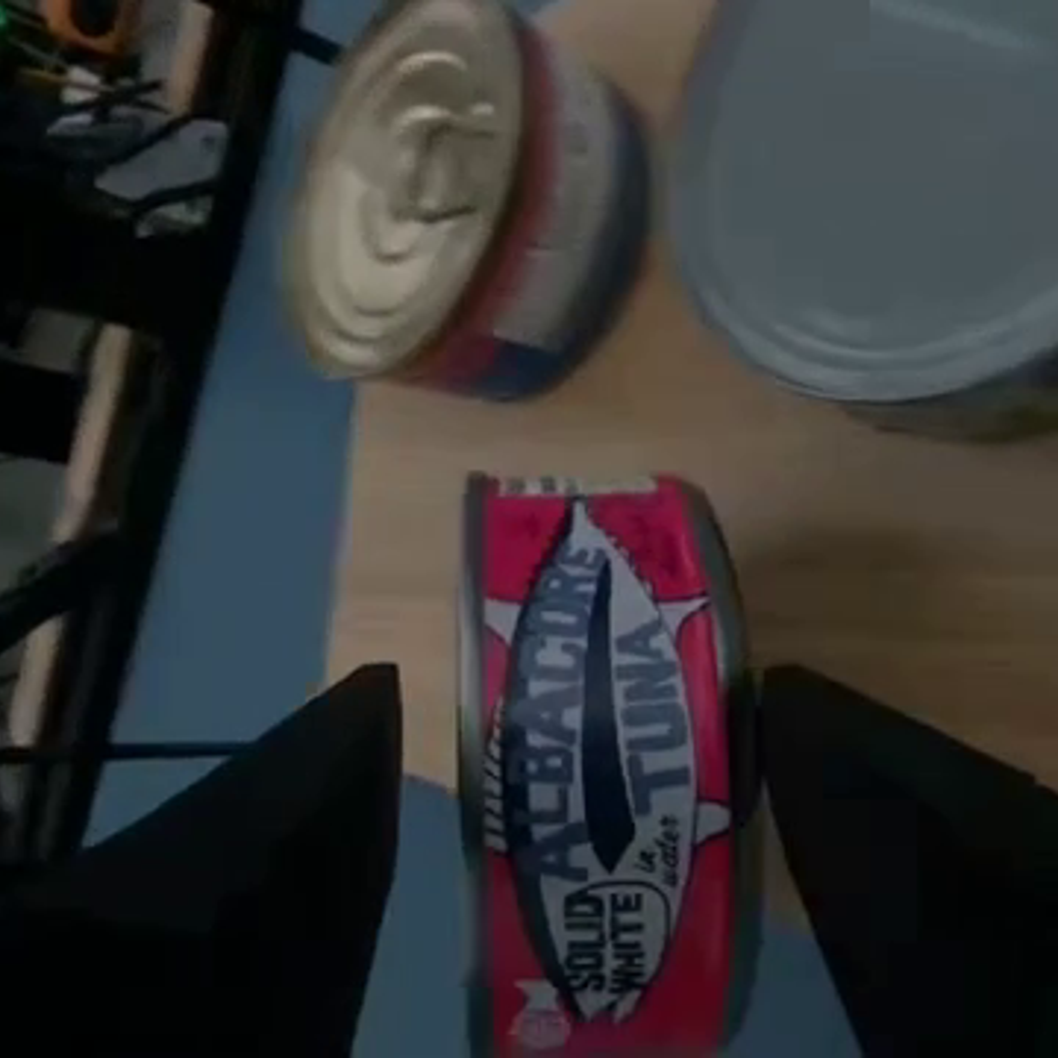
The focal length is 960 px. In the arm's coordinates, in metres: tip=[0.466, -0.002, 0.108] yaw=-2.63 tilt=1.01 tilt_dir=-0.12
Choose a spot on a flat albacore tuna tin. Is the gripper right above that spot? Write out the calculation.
Flat albacore tuna tin: pixel (603, 771)
Going straight down, the gripper lands at: (593, 694)
Gap right in the picture ≈ 0.009 m
Gap up in the picture ≈ -0.007 m
Picture right, in the arm's axes = (cos(yaw), sin(yaw)) = (cos(-2.63), sin(-2.63)) = (-0.872, -0.490)
Picture up, in the arm's axes = (-sin(yaw), cos(yaw)) = (0.490, -0.872)
Move = gap right × picture right + gap up × picture up = 0.009 × (-0.872, -0.490) + (-0.007) × (0.490, -0.872) = (-0.011, 0.002) m
Target = tip + move = (0.466, -0.002) + (-0.011, 0.002) = (0.455, 0.000) m
Distance to move = √((-0.011)² + 0.002²) = 0.011 m
Lined up (within 0.02 m)? 0.011 < 0.02, so yes
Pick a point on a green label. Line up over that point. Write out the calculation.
Green label: pixel (1015, 201)
Going straight down, the gripper lands at: (593, 694)
Gap right in the picture ≈ 0.035 m
Gap up in the picture ≈ 0.060 m
Picture right, in the arm's axes = (cos(yaw), sin(yaw)) = (cos(-2.63), sin(-2.63)) = (-0.872, -0.490)
Picture up, in the arm's axes = (-sin(yaw), cos(yaw)) = (0.490, -0.872)
Move = gap right × picture right + gap up × picture up = 0.035 × (-0.872, -0.490) + 0.060 × (0.490, -0.872) = (-0.001, -0.069) m
Target = tip + move = (0.466, -0.002) + (-0.001, -0.069) = (0.465, -0.071) m
Distance to move = √((-0.001)² + (-0.069)²) = 0.069 m
Already lined up (within 0.02 m)? 0.069 ≥ 0.02, so no
